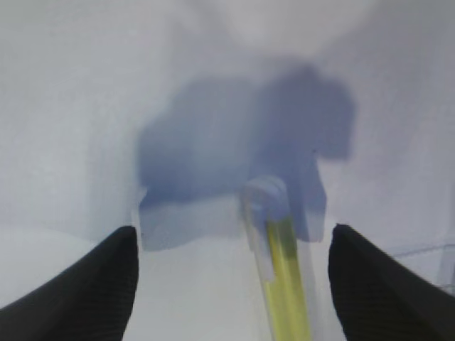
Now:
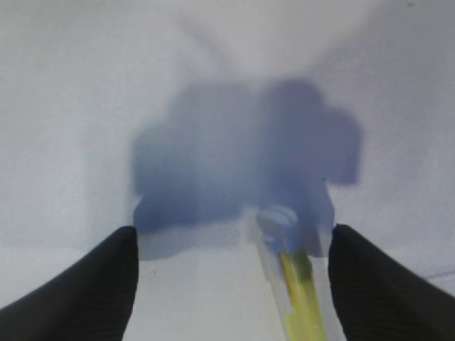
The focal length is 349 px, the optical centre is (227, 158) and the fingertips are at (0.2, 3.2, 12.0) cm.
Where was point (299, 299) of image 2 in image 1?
[283, 274]
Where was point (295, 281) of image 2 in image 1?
[280, 253]
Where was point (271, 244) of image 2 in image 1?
[257, 212]
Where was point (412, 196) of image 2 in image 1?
[400, 171]
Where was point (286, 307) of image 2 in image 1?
[269, 276]
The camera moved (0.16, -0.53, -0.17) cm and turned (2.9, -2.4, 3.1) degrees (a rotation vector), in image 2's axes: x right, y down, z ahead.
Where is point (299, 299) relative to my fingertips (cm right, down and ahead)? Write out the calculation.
Same point in image 1: (283, 274)
Lens distortion: small
Corrected for the turn = (283, 274) rotated by (-2.9, 2.4, -3.1) degrees = (306, 291)
Parallax in y = 291 - 299 = -8 px, too small to triangulate
Depth by eye: about 12.1 cm
Right of the camera = (x - centre x) * depth / focal length = (299 - 227) * 12.1 / 349 = 2.5 cm
Down from the camera = (y - centre y) * depth / focal length = (299 - 158) * 12.1 / 349 = 4.9 cm
Offset = (right, down, depth) - fingertips = (2.5, 4.9, 12.1) - (0.2, 3.2, 12.0) = (2.3, 1.7, 0.1) cm
Is that point where the fingertips would close? maybe
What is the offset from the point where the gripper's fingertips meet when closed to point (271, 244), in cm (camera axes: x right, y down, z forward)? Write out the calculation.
Same point in image 1: (257, 212)
Lens distortion: small
Corrected for the turn = (257, 212) rotated by (-2.9, 2.4, -3.1) degrees = (276, 228)
Parallax in y = 228 - 244 = -16 px
Pixels from centre = 228 - 158 = 70 px
Depth = (focal length * move down - pixels from centre * move ahead) / parallax = (349 * (-0.53) - 70 * (-0.17)) / (-16) = (-184.97 - (-11.9)) / (-16) = -173.07 / (-16) = 10.8 cm
Right of the camera = (x - centre x) * depth / focal length = (271 - 227) * 10.8 / 349 = 1.4 cm
Down from the camera = (y - centre y) * depth / focal length = (244 - 158) * 10.8 / 349 = 2.7 cm
Offset = (right, down, depth) - fingertips = (1.4, 2.7, 10.8) - (0.2, 3.2, 12.0) = (1.2, -0.5, -1.2) cm
Is that point where the fingertips would close? yes
